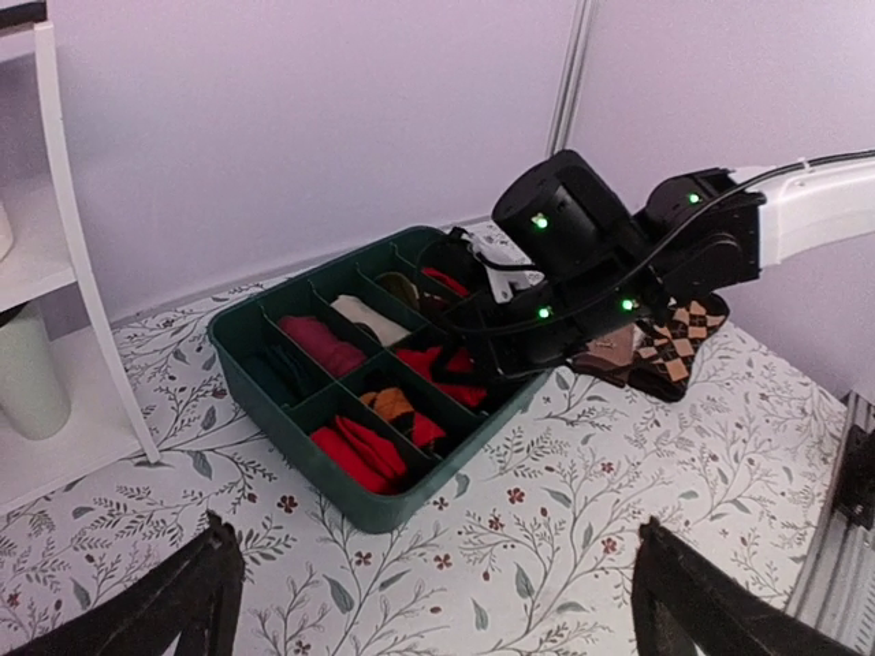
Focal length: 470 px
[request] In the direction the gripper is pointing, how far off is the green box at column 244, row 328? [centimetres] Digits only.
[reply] 30.2
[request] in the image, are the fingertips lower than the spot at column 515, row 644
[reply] no
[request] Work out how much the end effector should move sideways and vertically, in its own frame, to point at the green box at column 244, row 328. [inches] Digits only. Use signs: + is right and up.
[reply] -6.9, -3.7
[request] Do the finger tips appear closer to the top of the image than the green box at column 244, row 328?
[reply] no
